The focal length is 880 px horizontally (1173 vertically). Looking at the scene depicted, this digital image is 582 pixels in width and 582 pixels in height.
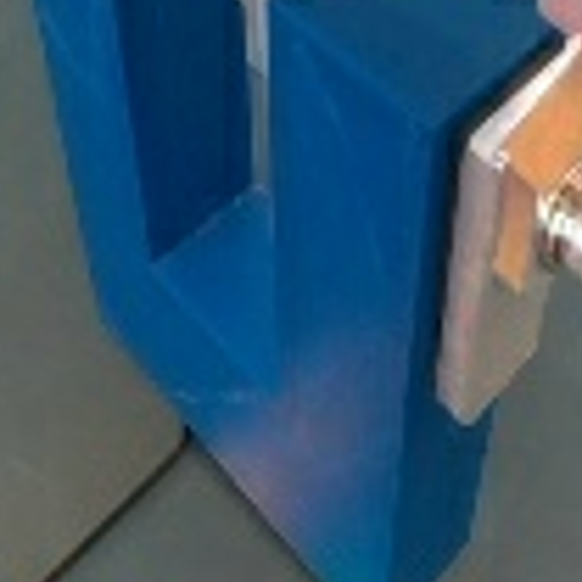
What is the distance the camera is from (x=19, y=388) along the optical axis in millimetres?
426

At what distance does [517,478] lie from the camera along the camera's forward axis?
0.37 meters

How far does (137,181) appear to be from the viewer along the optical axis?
0.20 m

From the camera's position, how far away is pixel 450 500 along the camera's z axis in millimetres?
180

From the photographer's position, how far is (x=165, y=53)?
18.5 centimetres

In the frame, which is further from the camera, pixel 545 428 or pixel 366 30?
pixel 545 428

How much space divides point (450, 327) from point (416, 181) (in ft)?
0.08

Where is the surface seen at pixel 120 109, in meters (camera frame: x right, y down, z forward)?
(-0.035, -0.027, 0.187)

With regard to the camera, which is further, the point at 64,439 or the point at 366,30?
the point at 64,439

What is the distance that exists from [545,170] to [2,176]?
36.0 cm

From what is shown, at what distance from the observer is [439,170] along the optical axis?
0.405 feet

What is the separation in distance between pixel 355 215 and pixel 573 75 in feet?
0.12

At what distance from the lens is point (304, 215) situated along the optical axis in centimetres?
14.9

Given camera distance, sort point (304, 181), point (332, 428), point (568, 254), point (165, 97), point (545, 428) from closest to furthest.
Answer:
point (568, 254) → point (304, 181) → point (332, 428) → point (165, 97) → point (545, 428)

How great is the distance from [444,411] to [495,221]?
4.3 centimetres

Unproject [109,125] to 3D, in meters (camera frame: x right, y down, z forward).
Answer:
(-0.038, -0.026, 0.194)

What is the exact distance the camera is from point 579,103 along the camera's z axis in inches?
4.81

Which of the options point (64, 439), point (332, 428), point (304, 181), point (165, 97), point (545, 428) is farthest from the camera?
point (64, 439)

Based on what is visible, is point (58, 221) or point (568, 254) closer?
point (568, 254)

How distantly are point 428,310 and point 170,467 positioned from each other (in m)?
0.35

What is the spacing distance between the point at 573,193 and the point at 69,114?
0.413 ft

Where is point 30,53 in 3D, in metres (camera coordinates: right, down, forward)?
(-0.125, -0.085, 0.447)

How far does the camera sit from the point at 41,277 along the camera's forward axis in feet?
1.44
